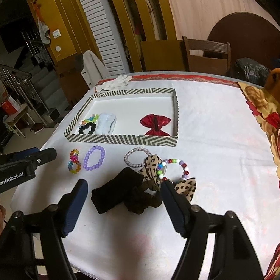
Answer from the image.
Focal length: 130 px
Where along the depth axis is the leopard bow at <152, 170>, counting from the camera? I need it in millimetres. The depth is 252 mm.
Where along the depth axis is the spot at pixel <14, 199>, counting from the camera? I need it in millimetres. The depth is 256 mm.
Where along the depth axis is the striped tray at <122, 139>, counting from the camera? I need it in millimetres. The depth is 321 mm.
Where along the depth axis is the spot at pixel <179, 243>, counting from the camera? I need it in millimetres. The depth is 171 mm.
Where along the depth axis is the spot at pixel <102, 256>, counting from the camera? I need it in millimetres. The depth is 166 mm.
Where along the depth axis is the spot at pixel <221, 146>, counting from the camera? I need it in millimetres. The depth is 288 mm.
